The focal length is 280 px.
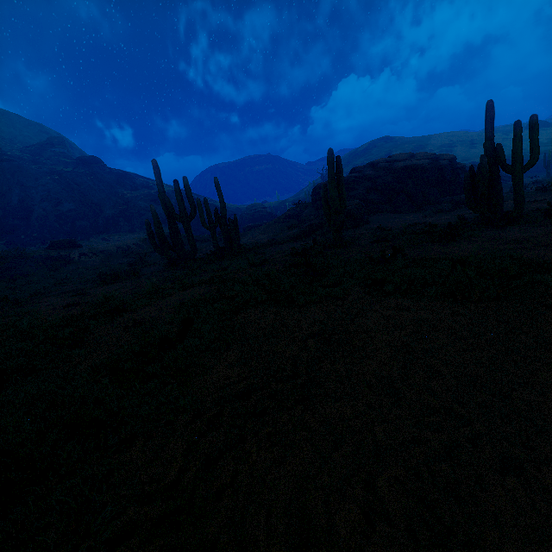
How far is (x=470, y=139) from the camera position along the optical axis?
223 feet

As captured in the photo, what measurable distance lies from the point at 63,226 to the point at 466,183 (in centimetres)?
4351

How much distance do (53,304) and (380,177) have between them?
22.0 metres

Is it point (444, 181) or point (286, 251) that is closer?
point (286, 251)

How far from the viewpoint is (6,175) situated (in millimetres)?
39656

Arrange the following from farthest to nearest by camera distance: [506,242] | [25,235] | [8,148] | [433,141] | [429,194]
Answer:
[433,141] → [8,148] → [25,235] → [429,194] → [506,242]

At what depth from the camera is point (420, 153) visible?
2483 centimetres

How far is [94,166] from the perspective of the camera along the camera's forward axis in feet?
167

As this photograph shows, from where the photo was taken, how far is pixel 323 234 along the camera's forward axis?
1587 centimetres

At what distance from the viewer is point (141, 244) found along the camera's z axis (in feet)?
88.9

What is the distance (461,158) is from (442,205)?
187 feet

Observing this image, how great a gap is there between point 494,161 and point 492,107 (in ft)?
5.45

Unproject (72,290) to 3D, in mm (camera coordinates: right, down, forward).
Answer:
(-9077, 633, 12281)

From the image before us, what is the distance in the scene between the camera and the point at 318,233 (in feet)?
52.2

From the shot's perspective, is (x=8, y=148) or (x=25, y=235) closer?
(x=25, y=235)

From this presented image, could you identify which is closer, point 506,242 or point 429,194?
point 506,242

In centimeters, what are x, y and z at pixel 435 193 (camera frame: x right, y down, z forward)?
(1097, -568, 1903)

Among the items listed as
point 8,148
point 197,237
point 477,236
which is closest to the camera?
point 477,236

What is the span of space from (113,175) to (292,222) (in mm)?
42446

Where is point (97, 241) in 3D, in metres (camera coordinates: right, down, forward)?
(-22.46, -4.30, 34.81)

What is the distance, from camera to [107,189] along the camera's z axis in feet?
148

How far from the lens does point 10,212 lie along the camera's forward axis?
35.4 meters

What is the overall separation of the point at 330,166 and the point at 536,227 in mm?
6307
